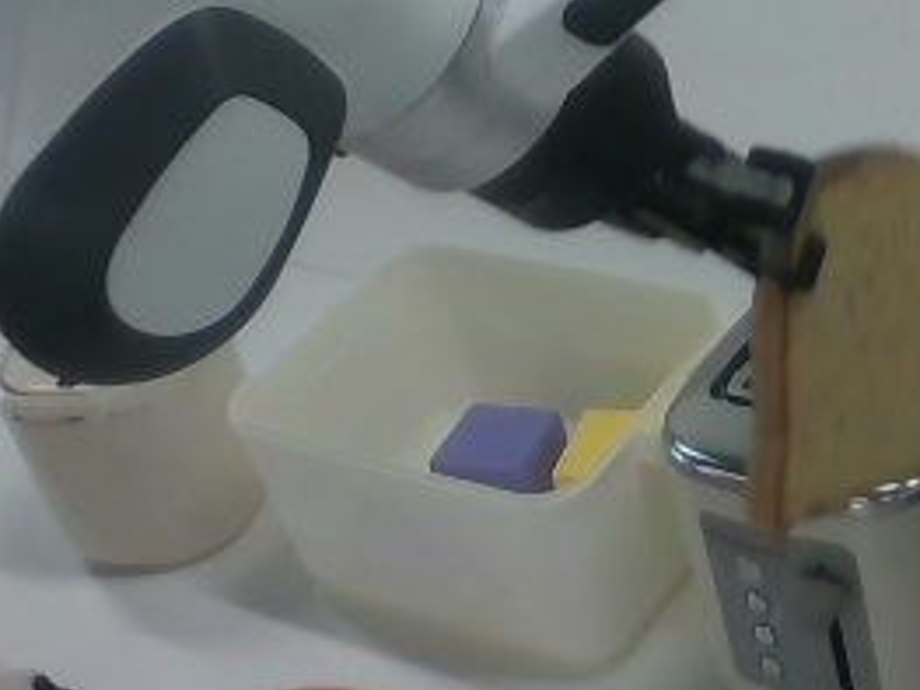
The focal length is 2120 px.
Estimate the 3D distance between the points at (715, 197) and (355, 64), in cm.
16.0
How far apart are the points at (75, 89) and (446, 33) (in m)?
0.11
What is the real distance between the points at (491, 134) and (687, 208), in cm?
10.9
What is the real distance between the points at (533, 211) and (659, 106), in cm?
5.3
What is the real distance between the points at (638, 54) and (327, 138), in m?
0.14
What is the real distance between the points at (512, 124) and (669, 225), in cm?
10.5
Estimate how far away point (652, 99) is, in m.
0.68
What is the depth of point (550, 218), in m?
0.69
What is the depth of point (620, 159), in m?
0.68
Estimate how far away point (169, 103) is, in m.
0.55
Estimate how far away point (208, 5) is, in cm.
55.4
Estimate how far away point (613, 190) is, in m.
0.68
